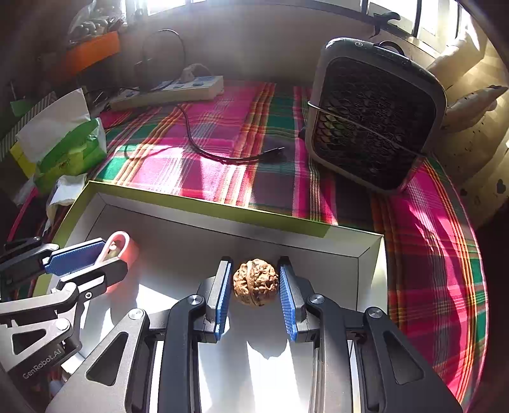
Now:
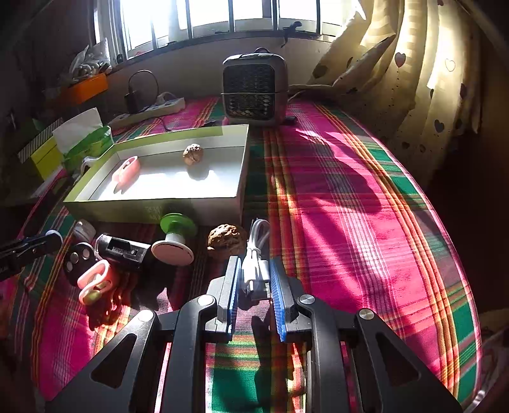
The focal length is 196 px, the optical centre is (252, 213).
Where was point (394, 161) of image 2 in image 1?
[483, 280]
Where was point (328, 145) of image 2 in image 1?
[443, 255]
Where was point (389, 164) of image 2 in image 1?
[480, 290]
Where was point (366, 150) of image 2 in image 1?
[469, 263]
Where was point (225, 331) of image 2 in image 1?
on the gripper
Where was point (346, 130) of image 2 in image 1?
[451, 212]
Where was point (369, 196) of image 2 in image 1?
[454, 358]
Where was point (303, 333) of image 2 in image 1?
on the gripper
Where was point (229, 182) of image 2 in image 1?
hidden
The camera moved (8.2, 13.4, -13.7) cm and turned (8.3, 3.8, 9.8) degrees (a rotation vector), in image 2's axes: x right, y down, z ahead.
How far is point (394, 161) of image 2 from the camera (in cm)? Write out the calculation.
Same point in image 1: (483, 280)
Lens distortion: too large to triangulate
Depth by eye ≈ 24.5 cm
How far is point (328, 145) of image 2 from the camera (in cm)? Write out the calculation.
Same point in image 1: (443, 255)
Lens distortion: too large to triangulate
Depth by eye ≈ 27.3 cm
